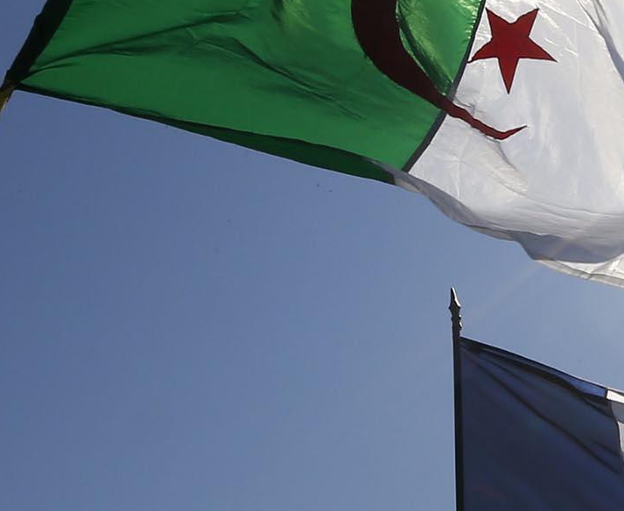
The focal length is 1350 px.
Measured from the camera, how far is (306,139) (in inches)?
281

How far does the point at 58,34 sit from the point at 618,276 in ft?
11.6

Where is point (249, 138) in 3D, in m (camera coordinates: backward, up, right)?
(-6.94, 0.60, -0.32)

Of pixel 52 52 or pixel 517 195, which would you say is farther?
pixel 517 195

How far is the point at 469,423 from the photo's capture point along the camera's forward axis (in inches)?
340

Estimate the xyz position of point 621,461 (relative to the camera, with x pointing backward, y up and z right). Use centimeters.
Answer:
(-875, -135, 202)

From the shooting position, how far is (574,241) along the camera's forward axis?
25.6 ft

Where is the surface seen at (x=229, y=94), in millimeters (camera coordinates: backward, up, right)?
(-6921, 817, -417)

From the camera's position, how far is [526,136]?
798 cm

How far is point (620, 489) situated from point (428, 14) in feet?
10.9

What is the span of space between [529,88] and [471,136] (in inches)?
21.5

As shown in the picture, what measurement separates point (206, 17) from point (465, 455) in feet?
10.8

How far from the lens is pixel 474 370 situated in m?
8.76

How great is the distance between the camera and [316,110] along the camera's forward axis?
7210mm

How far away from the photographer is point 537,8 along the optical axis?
8248 mm

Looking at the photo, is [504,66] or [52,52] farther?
[504,66]

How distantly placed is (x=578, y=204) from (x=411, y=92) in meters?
1.23

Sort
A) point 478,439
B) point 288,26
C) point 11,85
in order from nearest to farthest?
point 11,85 → point 288,26 → point 478,439

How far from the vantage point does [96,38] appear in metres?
6.60

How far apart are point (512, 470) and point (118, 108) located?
3.63m

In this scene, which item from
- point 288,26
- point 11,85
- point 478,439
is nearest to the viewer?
point 11,85

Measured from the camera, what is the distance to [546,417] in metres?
8.75

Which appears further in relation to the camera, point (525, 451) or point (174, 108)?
point (525, 451)
